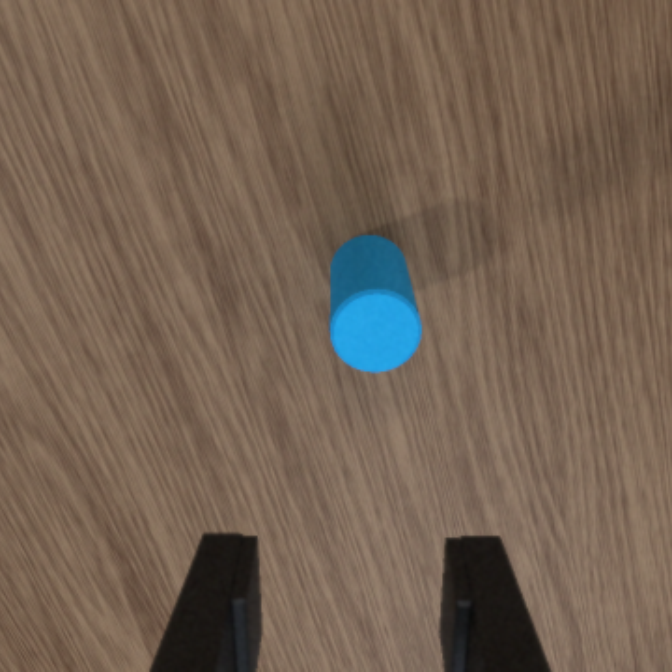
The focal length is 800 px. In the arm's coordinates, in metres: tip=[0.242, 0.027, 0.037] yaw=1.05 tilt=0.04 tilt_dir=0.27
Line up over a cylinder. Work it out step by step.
Cylinder: pixel (372, 305)
Where the gripper would land: (343, 352)
Error right in the picture ≈ 0.007 m
Error up in the picture ≈ 0.013 m
Picture right, in the arm's axes = (cos(yaw), sin(yaw)) = (cos(1.05), sin(1.05)) = (0.498, 0.867)
Picture up, in the arm's axes = (-sin(yaw), cos(yaw)) = (-0.867, 0.498)
Move = error right * picture right + error up * picture up = 0.007 * (0.498, 0.867) + 0.013 * (-0.867, 0.498) = (-0.008, 0.013) m
Goal = tip + move = (0.242, 0.027) + (-0.008, 0.013) = (0.234, 0.040) m
Distance to move = sqrt((-0.008)^2 + 0.013^2) = 0.015 m
Lined up to begin with (within 0.02 m)? 0.015 < 0.02, so yes
